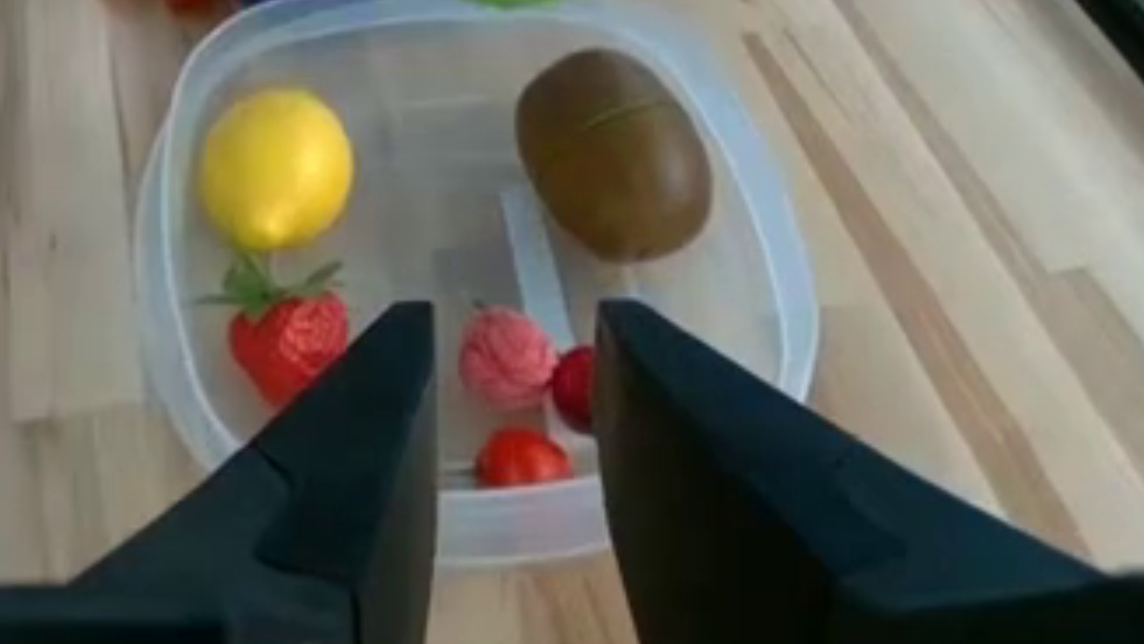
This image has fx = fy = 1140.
Which side of the strawberry at 292,334 is the brown kiwi not on, right or left? Format: JSON Answer: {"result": "left"}
Sweeping across the picture rightward, which of the yellow lemon or the brown kiwi gets touched first? Format: JSON Answer: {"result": "the yellow lemon"}
With 12 o'clock as straight ahead, which is closer to the direction of the strawberry at 292,334 for a viewer at the camera looking where it looks: 9 o'clock or 3 o'clock? Format: JSON Answer: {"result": "9 o'clock"}
If the items were listed from top to bottom as they appear in the image, would the strawberry at 292,334 come after the brown kiwi? Format: JSON Answer: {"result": "yes"}
Pushing the yellow lemon from its right side in the image, would it travel toward the middle or the edge of the photo? Format: JSON Answer: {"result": "the edge"}
